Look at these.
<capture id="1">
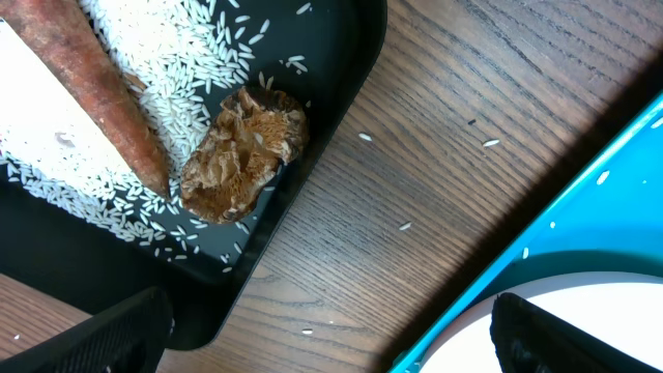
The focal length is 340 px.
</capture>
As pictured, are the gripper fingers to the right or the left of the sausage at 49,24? right
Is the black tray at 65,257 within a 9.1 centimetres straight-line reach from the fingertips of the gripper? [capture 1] No.
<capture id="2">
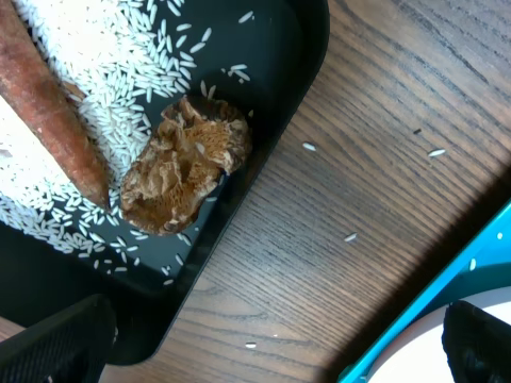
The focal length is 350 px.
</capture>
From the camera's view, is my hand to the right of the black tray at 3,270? Yes.
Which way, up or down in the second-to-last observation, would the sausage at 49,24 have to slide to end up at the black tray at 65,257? down
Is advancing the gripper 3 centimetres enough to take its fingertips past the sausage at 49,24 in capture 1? No.
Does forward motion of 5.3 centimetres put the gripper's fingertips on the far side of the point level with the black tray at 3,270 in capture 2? No.
